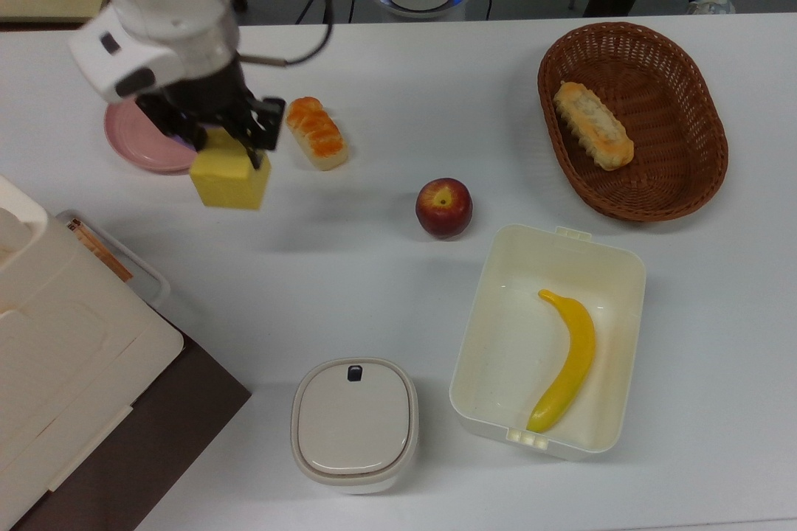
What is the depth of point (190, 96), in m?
0.575
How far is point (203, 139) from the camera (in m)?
0.701
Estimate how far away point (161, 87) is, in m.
0.578
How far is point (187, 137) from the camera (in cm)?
67.6
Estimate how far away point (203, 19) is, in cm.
50.5
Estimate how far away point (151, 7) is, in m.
0.479
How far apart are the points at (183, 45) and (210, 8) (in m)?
0.036
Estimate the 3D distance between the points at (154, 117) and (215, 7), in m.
0.188
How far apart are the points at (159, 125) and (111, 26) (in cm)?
15.6
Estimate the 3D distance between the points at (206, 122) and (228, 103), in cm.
6.5
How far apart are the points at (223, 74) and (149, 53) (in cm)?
7.3
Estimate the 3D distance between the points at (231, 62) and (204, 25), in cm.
7.3
